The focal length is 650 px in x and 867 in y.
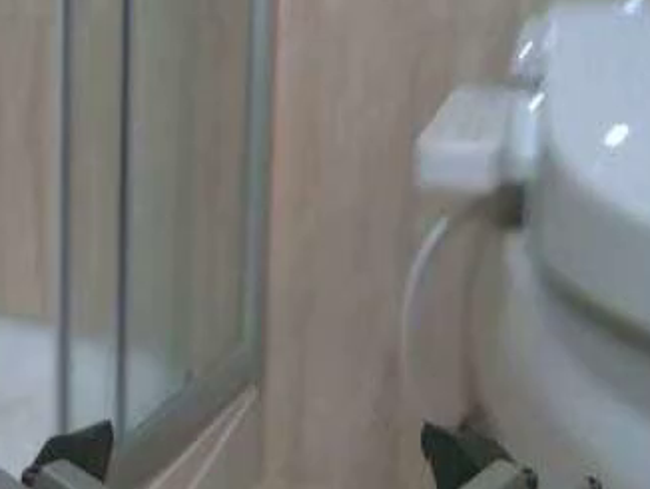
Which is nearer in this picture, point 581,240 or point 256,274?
point 581,240

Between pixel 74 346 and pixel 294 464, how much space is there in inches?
20.37

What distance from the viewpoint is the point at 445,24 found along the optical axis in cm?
98.2

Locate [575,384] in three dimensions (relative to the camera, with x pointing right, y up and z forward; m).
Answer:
(0.153, -0.065, 0.425)

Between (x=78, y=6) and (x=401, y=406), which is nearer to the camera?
(x=78, y=6)

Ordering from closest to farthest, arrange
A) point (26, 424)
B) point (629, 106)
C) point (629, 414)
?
point (629, 414)
point (629, 106)
point (26, 424)

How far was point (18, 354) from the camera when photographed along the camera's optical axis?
1.173 metres

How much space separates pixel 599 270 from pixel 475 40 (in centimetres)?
62.7

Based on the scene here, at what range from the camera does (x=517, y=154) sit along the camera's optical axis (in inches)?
23.30

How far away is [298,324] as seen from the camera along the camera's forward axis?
1092 mm

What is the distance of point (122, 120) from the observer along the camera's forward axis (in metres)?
0.696

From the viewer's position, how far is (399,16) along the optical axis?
997 mm

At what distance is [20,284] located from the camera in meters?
1.215

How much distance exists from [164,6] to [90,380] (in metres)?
0.347

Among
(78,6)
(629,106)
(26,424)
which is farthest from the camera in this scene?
(26,424)

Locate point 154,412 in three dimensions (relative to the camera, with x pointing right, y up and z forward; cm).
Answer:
(-22.0, -16.2, 80.9)

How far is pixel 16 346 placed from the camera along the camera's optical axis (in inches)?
46.62

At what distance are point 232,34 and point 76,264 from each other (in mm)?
439

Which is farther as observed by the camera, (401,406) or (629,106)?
(401,406)

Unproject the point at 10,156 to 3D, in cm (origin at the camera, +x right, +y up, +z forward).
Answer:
(-61.6, 12.9, 118.9)

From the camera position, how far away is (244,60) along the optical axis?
3.416 feet

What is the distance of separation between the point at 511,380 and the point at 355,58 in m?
0.591

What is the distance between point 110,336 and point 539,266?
47.3cm
